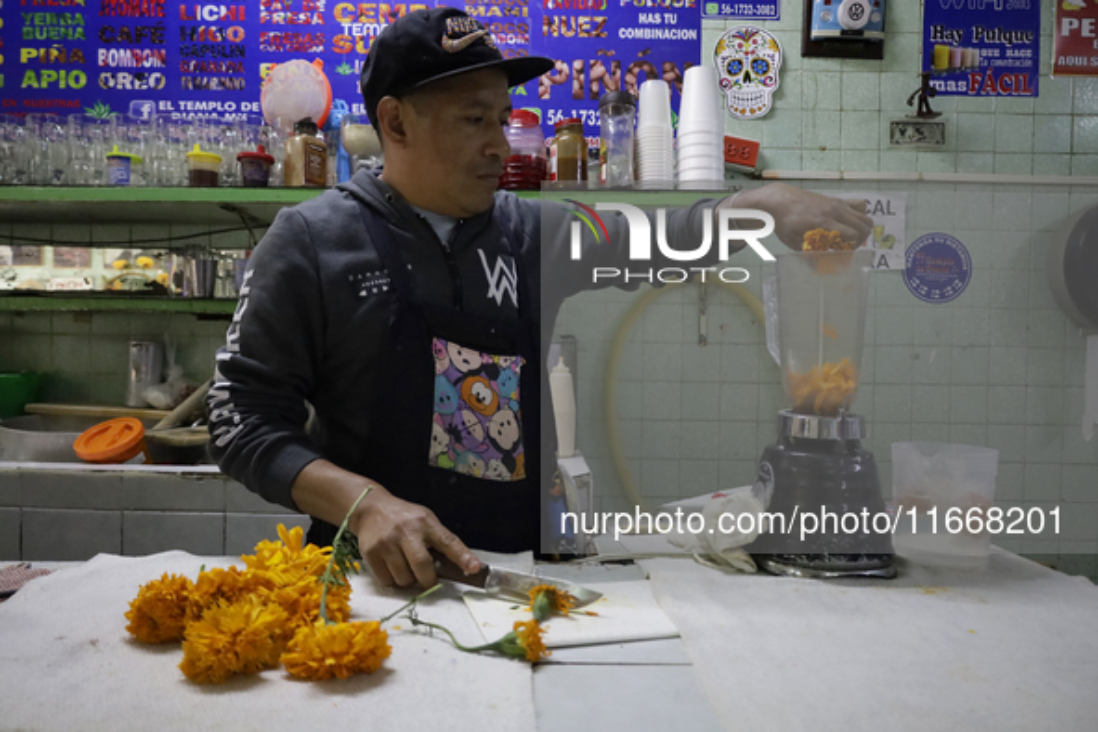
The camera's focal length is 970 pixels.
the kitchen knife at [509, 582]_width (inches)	1.3
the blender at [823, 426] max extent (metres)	0.366
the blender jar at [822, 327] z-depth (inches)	41.6
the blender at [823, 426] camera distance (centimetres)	108.7
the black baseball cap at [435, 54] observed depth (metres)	1.321
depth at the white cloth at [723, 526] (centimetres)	115.7
